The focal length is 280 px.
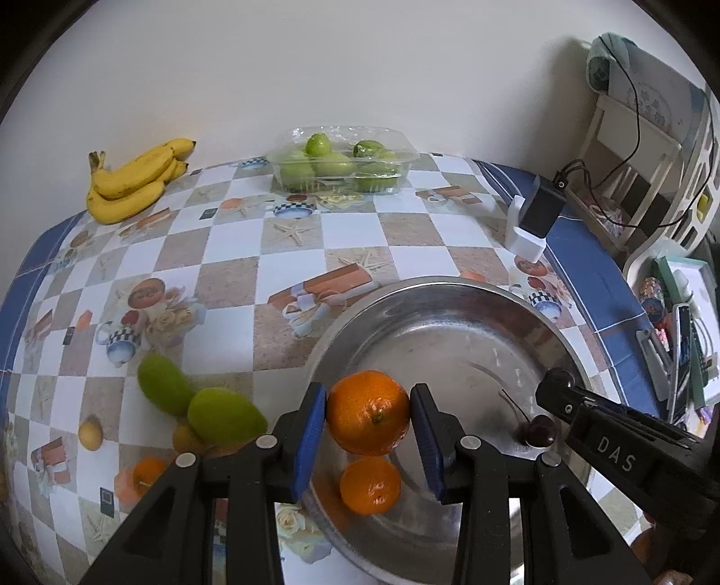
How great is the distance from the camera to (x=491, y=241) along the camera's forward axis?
1.012 feet

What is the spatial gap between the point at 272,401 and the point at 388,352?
0.096m

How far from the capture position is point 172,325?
0.209 m

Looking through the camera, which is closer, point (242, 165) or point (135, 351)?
point (135, 351)

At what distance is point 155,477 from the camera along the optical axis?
0.387 feet

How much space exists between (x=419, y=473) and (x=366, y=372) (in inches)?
3.96

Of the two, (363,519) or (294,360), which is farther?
(294,360)

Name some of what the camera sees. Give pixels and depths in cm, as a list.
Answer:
- steel bowl (450,296): 22.2 cm
- cherry (540,430): 16.6 cm
- orange mandarin (368,412): 10.8 cm

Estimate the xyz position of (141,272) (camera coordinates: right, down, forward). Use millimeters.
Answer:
(-257, -51, 238)

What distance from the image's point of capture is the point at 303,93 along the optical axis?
32.3 cm

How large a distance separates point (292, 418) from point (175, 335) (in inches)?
7.15

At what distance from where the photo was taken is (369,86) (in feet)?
1.080

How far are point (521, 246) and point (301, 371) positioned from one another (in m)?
0.285

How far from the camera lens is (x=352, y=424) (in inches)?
4.23

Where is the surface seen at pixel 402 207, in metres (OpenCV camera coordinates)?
(0.048, -0.137, 0.326)

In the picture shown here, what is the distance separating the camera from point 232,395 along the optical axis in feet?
0.521

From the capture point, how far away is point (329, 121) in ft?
1.215

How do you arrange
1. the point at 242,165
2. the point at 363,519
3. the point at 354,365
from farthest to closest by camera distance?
1. the point at 242,165
2. the point at 354,365
3. the point at 363,519
